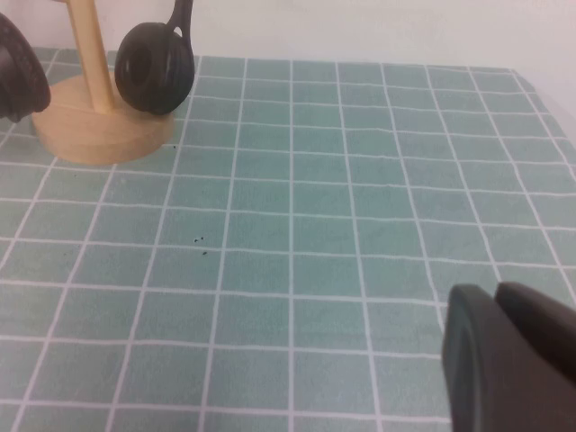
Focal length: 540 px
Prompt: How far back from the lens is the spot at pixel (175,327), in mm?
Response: ~332 mm

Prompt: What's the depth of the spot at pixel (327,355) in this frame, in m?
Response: ~0.320 m

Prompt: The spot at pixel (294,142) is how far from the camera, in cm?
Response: ~49.0 cm

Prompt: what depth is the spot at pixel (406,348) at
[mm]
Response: ~326 mm

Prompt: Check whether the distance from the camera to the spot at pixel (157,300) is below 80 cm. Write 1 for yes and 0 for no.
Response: 1

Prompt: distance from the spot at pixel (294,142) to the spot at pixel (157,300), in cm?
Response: ~20.9 cm

